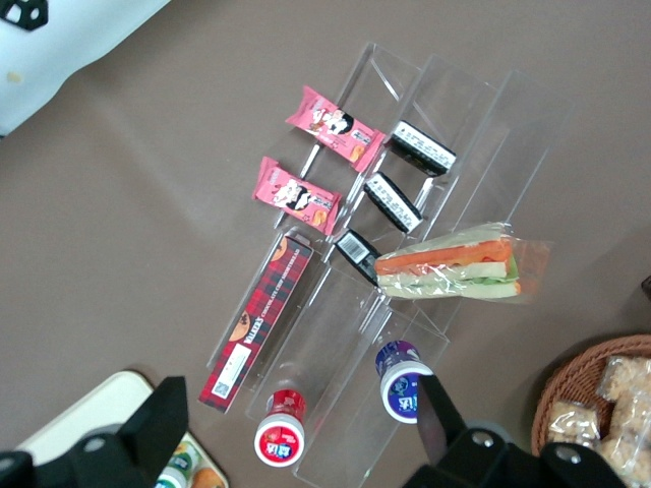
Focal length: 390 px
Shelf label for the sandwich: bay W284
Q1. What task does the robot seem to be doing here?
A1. It seems to be arranging packaged food items in a clear divided rack.

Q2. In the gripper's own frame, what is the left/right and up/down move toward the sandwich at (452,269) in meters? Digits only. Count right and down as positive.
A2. (0.122, -0.003)

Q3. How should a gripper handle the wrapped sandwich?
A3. Hold it gently so that the soft bread and filling aren't squashed.

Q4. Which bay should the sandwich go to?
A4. The sandwich should go to bay W284.

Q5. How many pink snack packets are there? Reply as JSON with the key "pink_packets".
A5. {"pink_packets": 2}

